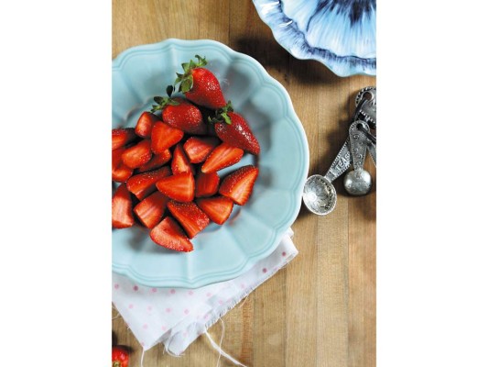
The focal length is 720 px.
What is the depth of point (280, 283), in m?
0.77
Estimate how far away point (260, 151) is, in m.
0.73
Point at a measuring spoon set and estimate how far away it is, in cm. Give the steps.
Pixel: (347, 159)
Edge pixels: (319, 215), (375, 88)
Size in the image = sqrt((375 - 319)^2 + (215 - 88)^2) = 139 px
Physical size ≈ 14.5 cm
Distance from the camera = focal length * physical size / size in the image = 720 * 14.5 / 139 = 75.1 cm
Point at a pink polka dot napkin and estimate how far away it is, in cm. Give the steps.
Pixel: (189, 304)
Edge pixels: (128, 324), (297, 252)
Size in the image = sqrt((297 - 128)^2 + (324 - 252)^2) = 184 px
Physical size ≈ 19.2 cm
Distance from the camera = focal length * physical size / size in the image = 720 * 19.2 / 184 = 75.1 cm
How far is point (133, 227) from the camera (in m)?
0.73
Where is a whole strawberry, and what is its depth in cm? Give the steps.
Pixel: (200, 84)
Edge pixels: (183, 63), (219, 107)
Size in the image = sqrt((219 - 183)^2 + (107 - 63)^2) = 57 px
Physical size ≈ 5.5 cm
Distance from the camera = focal length * physical size / size in the image = 720 * 5.5 / 57 = 69.5 cm
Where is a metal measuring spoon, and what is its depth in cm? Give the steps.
Pixel: (324, 186)
Edge pixels: (310, 211), (348, 138)
Size in the image = sqrt((348 - 310)^2 + (211 - 138)^2) = 82 px
Physical size ≈ 8.6 cm
Distance from the camera = focal length * physical size / size in the image = 720 * 8.6 / 82 = 75.5 cm
